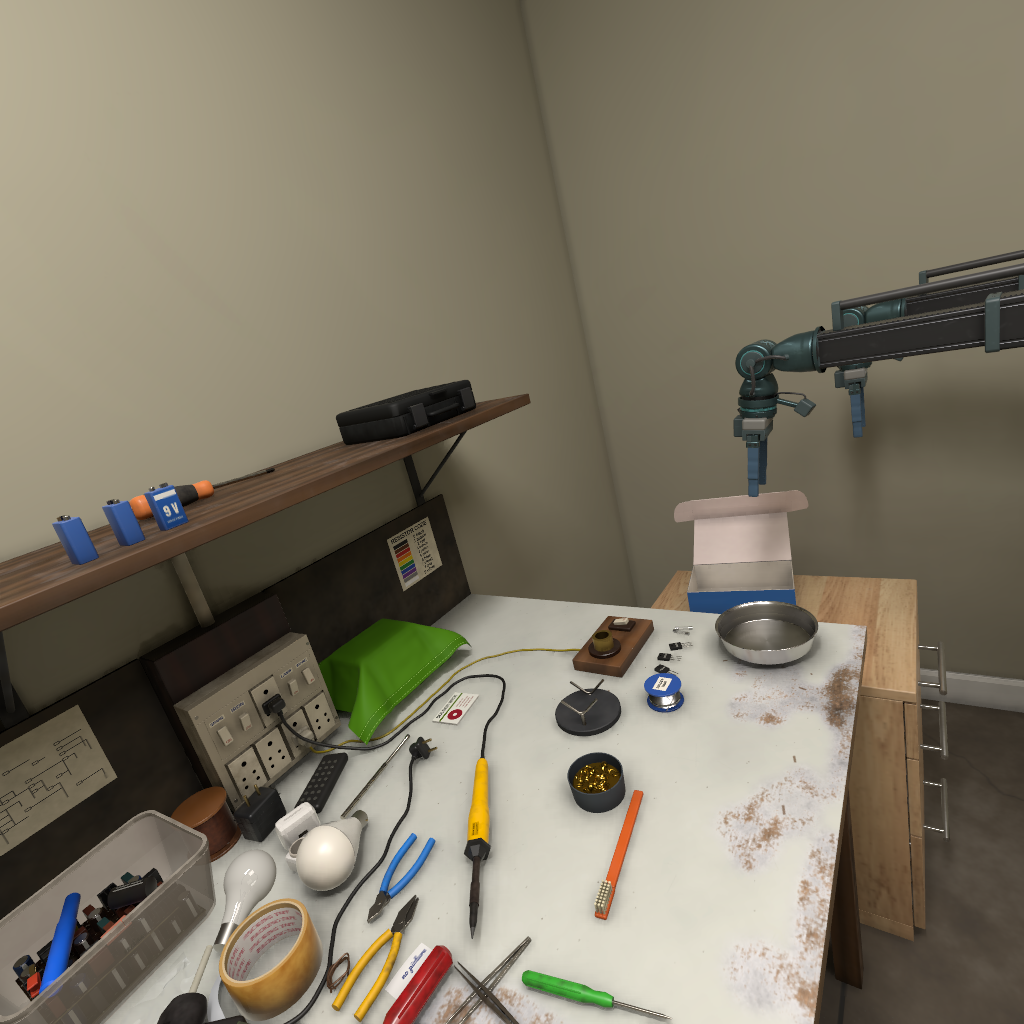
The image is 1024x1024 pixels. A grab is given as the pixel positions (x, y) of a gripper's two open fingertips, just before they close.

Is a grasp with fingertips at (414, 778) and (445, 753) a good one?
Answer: No

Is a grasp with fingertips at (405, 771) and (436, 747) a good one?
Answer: Yes

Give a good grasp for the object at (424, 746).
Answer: [[398, 759], [443, 752]]

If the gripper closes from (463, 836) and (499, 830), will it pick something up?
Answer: Yes

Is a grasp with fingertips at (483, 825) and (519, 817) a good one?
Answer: No

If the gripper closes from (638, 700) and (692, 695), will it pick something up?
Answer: Yes

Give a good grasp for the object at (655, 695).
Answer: [[640, 700], [690, 694]]

